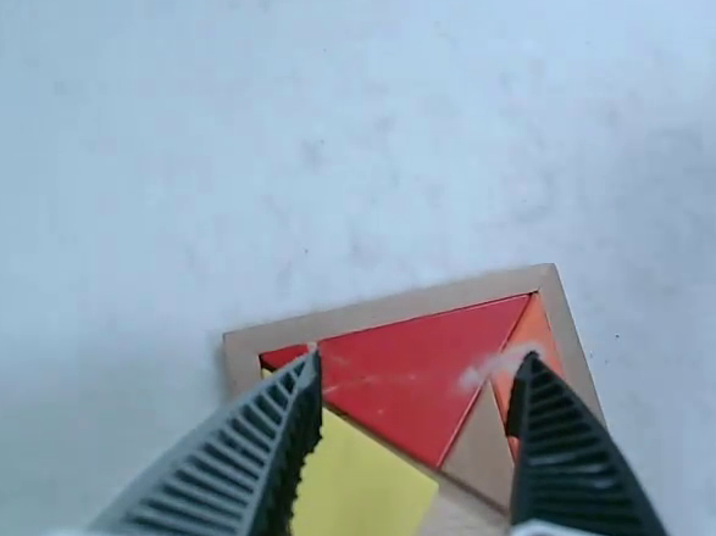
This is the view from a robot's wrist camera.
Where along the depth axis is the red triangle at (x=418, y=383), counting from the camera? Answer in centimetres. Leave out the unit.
17.5
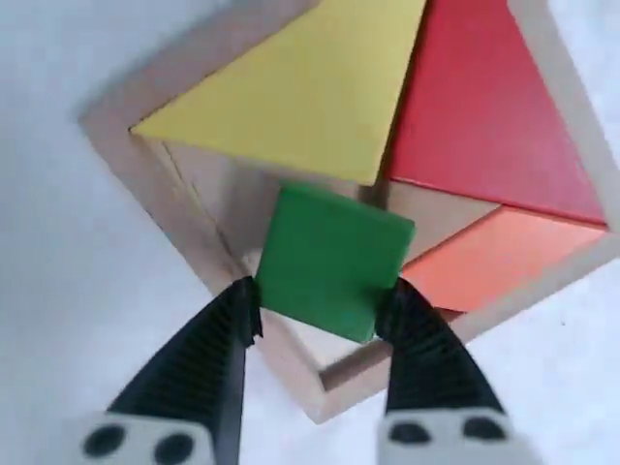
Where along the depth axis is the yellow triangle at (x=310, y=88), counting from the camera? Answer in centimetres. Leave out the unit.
12.6
